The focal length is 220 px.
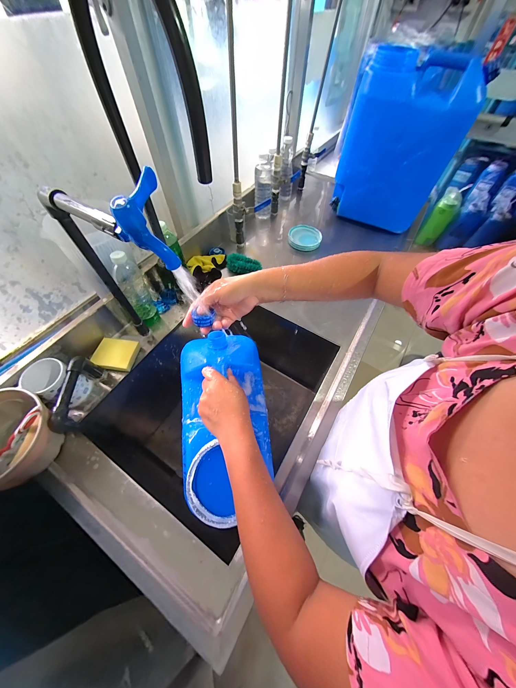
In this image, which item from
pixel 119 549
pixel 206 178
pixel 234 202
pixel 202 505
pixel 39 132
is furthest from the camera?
pixel 234 202

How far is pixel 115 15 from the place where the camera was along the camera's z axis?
417 mm

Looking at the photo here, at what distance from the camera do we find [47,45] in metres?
0.386

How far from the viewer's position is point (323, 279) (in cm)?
37.6

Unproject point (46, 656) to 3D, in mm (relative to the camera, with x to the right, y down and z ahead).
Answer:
(-325, 481, 345)

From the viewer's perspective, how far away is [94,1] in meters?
0.394

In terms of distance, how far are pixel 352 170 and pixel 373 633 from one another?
1039mm

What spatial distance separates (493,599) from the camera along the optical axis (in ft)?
0.433

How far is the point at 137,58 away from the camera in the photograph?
0.465 metres

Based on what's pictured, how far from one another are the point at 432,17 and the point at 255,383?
2.033 meters

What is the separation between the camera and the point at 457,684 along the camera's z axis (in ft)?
0.429

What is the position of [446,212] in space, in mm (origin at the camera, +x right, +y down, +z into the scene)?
(1690, -1180, 2012)

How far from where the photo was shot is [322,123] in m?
1.202

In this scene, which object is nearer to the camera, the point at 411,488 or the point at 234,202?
the point at 411,488

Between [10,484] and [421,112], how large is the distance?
49.58 inches

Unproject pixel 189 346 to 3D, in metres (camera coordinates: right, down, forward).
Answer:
(-0.140, 0.006, 0.458)

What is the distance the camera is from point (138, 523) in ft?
1.357

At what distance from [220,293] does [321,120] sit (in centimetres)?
142.9

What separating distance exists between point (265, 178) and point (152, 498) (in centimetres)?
100.0

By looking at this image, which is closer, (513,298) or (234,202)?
(513,298)

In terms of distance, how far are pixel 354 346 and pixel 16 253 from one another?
817 millimetres

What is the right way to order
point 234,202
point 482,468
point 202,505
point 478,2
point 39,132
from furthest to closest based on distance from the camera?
point 478,2 → point 234,202 → point 39,132 → point 202,505 → point 482,468

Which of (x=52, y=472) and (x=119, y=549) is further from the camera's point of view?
(x=52, y=472)
